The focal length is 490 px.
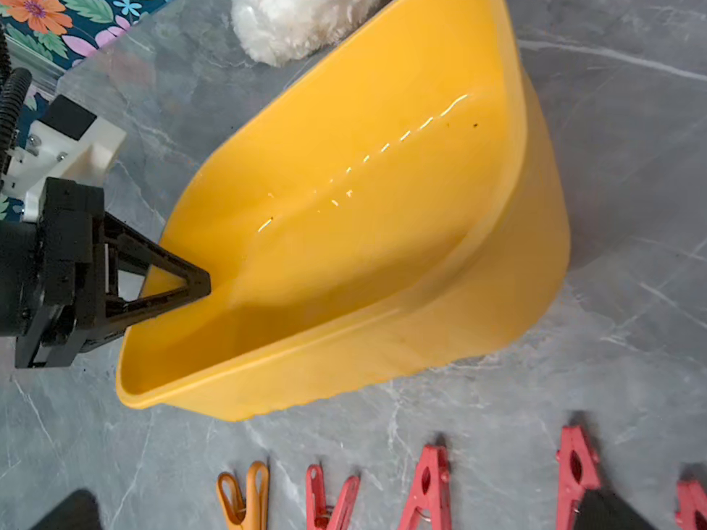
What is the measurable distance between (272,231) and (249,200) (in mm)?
25

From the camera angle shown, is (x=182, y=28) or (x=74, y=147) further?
(x=182, y=28)

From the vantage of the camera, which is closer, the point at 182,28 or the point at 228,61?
the point at 228,61

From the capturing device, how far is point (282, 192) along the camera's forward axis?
1.030 feet

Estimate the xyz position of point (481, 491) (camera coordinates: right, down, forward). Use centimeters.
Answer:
(6.1, 10.1, 24.6)

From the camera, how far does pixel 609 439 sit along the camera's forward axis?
0.734ft

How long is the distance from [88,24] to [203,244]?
1.630ft

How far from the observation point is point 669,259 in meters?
0.229

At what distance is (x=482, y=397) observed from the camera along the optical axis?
0.838ft

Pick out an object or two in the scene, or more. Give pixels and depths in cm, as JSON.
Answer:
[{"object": "clothespins", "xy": [433, 477], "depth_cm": 24.9}]

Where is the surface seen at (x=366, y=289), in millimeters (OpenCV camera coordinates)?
(6, 12, 268)

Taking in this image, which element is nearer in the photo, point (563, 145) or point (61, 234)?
point (61, 234)

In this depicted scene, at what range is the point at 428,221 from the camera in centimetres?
26.1

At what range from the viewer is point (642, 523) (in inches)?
3.33

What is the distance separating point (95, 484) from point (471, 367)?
1.084 feet

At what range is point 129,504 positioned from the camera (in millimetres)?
372

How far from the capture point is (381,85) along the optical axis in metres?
0.262

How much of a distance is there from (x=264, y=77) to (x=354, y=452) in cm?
29.5
